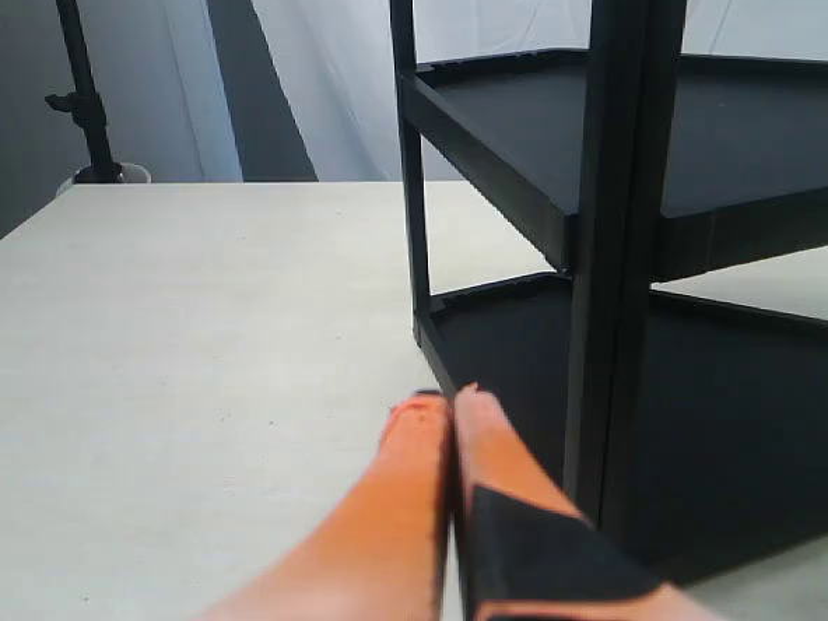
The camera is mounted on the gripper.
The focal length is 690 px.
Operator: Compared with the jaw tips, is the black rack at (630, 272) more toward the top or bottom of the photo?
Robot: The black rack at (630, 272) is closer to the top edge than the jaw tips.
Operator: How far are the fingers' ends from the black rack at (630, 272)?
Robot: It measures 4 inches.
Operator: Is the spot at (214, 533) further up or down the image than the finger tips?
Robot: The spot at (214, 533) is further down in the image.
